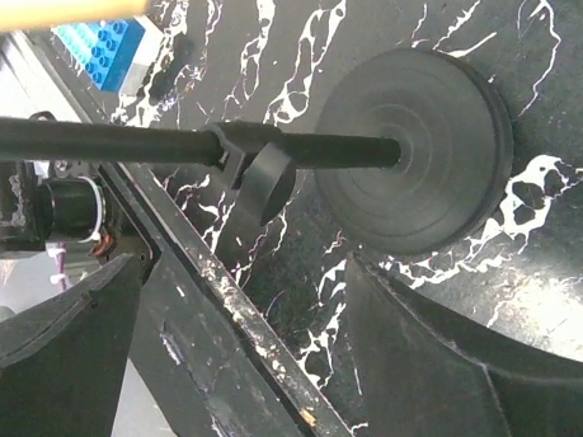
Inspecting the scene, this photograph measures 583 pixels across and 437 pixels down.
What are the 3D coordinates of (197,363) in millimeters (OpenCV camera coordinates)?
(-79, 121, 412)

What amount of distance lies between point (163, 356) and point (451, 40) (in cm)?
33.7

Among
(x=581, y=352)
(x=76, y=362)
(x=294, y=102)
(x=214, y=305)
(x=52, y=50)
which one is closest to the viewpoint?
(x=76, y=362)

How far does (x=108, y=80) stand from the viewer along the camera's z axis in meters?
0.414

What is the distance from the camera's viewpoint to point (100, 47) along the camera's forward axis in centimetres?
41.0

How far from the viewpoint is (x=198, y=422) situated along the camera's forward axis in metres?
0.411

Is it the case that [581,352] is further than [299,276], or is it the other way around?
[299,276]

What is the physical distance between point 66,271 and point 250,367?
26.9cm

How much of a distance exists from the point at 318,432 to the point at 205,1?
33.4cm

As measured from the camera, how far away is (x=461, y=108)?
258mm

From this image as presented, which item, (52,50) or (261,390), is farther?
(52,50)

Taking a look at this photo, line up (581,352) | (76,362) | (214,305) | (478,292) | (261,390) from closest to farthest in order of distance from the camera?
(76,362) < (581,352) < (478,292) < (261,390) < (214,305)

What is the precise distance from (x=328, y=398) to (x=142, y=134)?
0.786 ft

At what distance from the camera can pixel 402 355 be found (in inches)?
3.89

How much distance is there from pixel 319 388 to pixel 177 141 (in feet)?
0.748

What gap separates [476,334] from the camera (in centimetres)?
9.1

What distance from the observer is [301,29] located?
33.4cm

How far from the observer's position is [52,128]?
0.138 meters

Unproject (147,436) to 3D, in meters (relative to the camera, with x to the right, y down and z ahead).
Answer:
(-0.132, 0.201, 0.453)

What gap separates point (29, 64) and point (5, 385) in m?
0.618

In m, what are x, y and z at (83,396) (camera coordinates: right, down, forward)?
(-0.042, 0.036, 0.097)

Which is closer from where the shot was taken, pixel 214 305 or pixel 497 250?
pixel 497 250

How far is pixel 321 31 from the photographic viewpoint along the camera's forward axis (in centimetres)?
32.5
